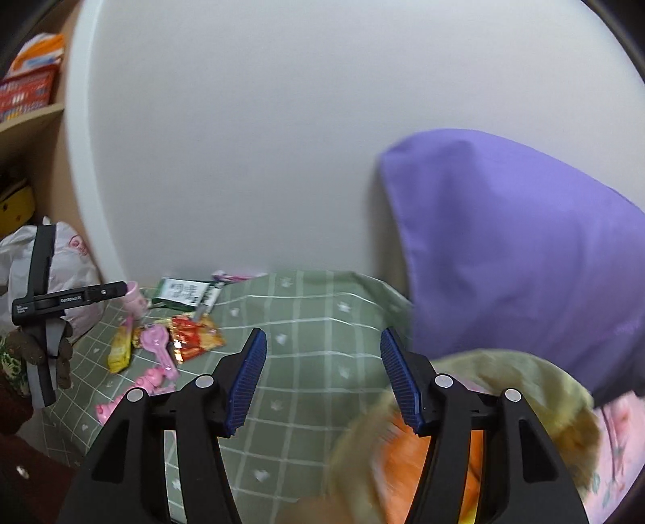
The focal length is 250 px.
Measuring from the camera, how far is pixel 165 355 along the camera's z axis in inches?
12.38

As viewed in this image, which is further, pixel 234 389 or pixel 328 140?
pixel 328 140

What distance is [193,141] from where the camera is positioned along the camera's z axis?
0.320m

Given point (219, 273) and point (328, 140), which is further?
point (219, 273)

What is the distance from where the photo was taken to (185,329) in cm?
35.8

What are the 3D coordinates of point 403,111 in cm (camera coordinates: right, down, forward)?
(11.1, -21.9, 27.9)

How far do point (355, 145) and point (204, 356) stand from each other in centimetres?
37.9

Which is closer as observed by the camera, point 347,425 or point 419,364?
point 419,364

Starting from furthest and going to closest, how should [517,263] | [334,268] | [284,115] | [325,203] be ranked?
[334,268] → [325,203] → [284,115] → [517,263]

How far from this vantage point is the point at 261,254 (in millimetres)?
414

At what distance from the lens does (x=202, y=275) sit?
449 millimetres

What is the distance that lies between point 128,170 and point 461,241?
0.563 m

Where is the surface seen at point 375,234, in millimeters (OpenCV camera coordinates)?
(82, -56, 378)

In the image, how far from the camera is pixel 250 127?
309 mm

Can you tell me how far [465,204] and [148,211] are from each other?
523mm

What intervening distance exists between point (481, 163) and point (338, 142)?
0.637 feet

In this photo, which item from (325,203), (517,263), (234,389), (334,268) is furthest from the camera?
(334,268)

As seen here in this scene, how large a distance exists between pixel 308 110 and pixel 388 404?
1.157 feet

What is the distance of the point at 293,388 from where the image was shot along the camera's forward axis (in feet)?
0.962

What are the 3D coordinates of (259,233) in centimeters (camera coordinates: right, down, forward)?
(-10.2, -6.1, 39.5)

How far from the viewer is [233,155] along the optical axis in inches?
13.05

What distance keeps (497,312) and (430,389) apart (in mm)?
250

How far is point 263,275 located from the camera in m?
0.408
